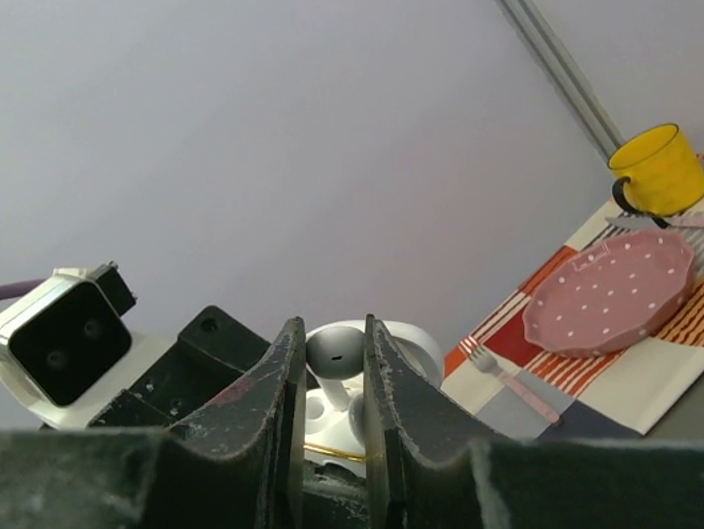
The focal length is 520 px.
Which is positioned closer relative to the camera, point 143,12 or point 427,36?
point 143,12

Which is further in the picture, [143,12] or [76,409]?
[143,12]

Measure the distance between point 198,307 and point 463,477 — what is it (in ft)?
2.17

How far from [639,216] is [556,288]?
14.3 centimetres

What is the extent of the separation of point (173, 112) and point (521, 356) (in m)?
0.52

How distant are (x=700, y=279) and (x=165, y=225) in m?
0.60

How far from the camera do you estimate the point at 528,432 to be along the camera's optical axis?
512 mm

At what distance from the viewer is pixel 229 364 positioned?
0.699 ft

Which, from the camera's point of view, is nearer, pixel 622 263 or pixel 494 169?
pixel 622 263

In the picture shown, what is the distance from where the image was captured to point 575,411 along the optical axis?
0.49 meters

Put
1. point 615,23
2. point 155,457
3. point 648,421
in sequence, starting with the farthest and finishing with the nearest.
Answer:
point 615,23 > point 648,421 > point 155,457

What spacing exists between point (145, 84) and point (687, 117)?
71.5 cm

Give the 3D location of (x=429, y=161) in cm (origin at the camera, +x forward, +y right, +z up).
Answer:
(74.7, 11.1, 14.7)

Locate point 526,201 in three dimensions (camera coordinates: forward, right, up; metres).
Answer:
(0.794, 0.266, 0.095)

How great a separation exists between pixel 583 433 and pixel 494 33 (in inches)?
22.93

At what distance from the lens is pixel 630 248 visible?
2.034 feet

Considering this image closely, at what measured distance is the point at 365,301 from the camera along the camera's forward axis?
72.7 centimetres

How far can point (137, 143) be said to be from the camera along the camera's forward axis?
64.0 centimetres

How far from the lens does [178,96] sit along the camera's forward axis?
2.136ft

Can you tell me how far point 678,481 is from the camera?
0.03 metres

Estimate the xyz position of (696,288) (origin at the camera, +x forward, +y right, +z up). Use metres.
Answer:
(0.505, 0.338, -0.024)

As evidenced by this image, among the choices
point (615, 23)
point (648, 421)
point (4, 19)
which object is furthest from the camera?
point (615, 23)

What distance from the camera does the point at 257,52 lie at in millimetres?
676
